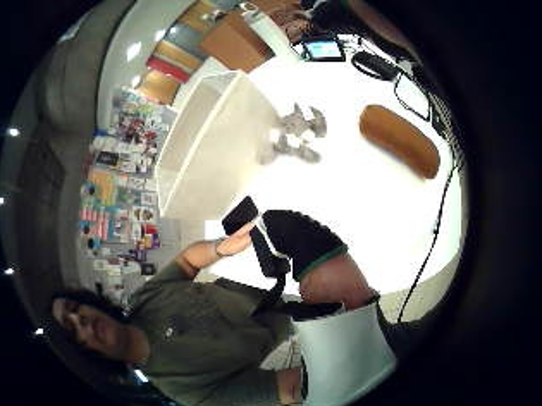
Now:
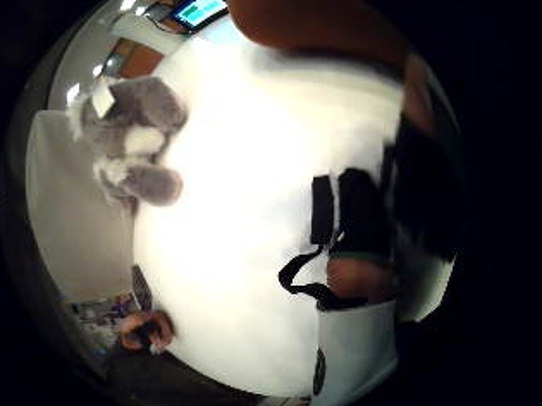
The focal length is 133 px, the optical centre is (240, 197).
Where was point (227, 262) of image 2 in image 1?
[337, 190]
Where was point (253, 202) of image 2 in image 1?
[350, 173]
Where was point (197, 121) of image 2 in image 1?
[332, 138]
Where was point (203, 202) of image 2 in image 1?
[332, 169]
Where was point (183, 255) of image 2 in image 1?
[312, 188]
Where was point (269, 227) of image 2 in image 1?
[353, 181]
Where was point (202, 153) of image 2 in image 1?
[333, 152]
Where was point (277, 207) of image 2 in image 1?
[357, 176]
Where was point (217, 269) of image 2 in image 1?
[331, 193]
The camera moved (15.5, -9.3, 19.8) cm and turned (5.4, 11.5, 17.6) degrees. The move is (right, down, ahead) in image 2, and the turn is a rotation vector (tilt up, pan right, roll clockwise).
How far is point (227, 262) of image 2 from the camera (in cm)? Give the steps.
Match in image 1: (337, 190)
Lens distortion: too large to triangulate
Depth ≈ 9.2 cm
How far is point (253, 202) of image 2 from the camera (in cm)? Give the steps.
Match in image 1: (350, 173)
Lens distortion: too large to triangulate
Depth ≈ 8.3 cm
